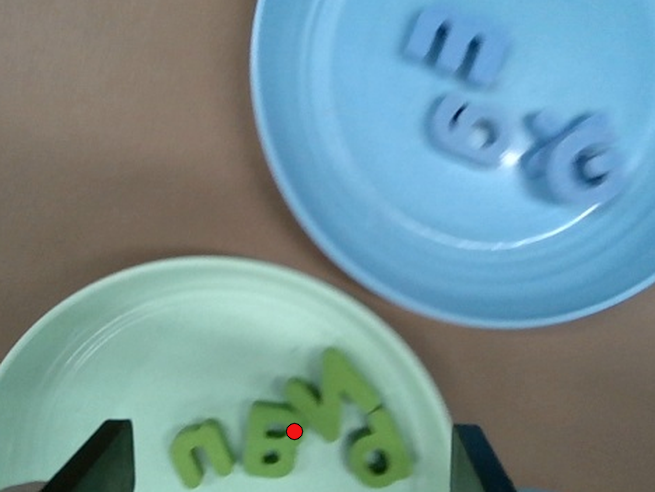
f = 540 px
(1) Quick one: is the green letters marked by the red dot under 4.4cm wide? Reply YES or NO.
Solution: YES
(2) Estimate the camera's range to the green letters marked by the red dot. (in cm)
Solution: 22.7cm or so.
